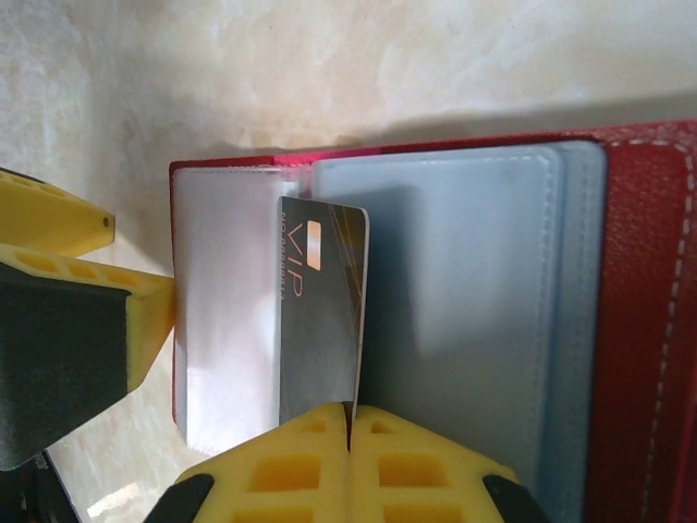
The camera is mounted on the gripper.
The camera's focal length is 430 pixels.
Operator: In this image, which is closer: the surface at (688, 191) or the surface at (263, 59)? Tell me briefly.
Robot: Pretty sure it's the surface at (688, 191).
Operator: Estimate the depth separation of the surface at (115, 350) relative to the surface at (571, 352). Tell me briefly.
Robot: It's 57 millimetres deeper.
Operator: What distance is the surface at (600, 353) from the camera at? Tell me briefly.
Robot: Somewhere near 67 millimetres.
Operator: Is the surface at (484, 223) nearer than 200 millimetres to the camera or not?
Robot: Yes
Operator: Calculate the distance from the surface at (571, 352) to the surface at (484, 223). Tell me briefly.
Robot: It's about 26 millimetres.
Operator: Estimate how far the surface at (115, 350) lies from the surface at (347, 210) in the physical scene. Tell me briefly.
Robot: roughly 88 millimetres
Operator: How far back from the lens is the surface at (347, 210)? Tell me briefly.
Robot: Maybe 86 millimetres.
